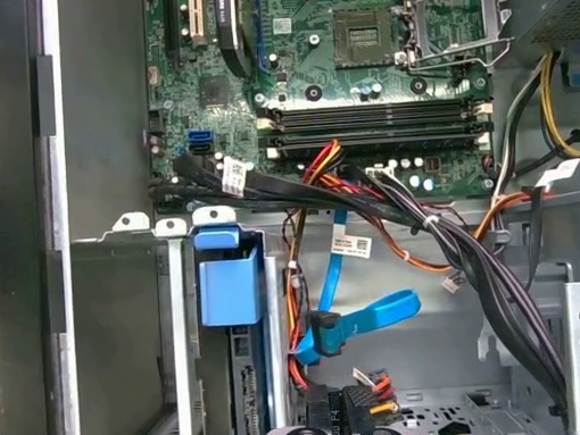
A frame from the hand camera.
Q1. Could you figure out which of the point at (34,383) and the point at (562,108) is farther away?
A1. From the camera's viewpoint, the farther of the point at (34,383) and the point at (562,108) is the point at (562,108).

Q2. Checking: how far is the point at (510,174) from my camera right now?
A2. Measured from the camera, the point at (510,174) is 30.4 centimeters away.

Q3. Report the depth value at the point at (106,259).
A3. In this image, the depth of the point at (106,259) is roughly 25.9 centimeters.

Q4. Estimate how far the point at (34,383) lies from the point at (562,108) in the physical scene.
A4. The distance from the point at (562,108) to the point at (34,383) is 36.0 centimeters.

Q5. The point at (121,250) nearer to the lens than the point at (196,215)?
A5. no

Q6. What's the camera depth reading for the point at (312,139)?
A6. The depth at the point at (312,139) is 31.5 centimeters.

